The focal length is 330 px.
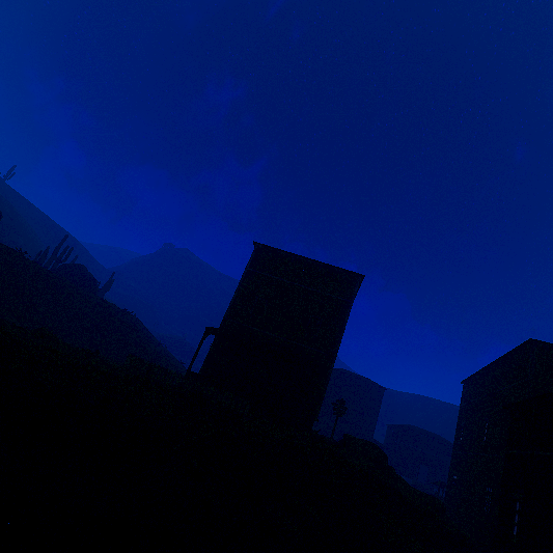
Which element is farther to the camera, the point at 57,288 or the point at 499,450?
the point at 57,288

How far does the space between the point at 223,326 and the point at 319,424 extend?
1152 inches

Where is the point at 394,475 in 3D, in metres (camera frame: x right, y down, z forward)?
(6.94, 11.68, 18.85)

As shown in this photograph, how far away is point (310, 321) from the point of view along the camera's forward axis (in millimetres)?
22636

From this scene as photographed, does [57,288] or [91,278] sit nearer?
[57,288]

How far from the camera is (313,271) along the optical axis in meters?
23.9

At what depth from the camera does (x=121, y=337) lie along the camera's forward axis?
3404 cm

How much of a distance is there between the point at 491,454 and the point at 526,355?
6.53 m

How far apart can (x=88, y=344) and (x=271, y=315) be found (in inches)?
712

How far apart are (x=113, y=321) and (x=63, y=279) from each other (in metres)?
6.44

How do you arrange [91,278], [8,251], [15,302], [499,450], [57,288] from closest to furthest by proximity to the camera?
[499,450] < [15,302] < [8,251] < [57,288] < [91,278]

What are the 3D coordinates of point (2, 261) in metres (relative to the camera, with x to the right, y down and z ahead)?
(-21.50, -1.12, 26.97)

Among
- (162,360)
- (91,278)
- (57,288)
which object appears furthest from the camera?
(91,278)

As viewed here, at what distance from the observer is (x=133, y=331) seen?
36543 millimetres

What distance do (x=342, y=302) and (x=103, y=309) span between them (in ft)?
86.9

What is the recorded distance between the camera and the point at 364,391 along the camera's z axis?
46732mm

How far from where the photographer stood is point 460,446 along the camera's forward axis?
84.7ft

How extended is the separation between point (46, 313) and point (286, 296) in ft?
67.0

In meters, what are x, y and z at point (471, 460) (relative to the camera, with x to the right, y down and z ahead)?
(13.70, 12.89, 22.41)

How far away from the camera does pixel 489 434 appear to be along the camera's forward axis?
20.4 meters

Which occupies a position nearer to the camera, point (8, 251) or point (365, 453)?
point (365, 453)

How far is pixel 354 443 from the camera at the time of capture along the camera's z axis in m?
19.7

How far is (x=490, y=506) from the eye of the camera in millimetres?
17407
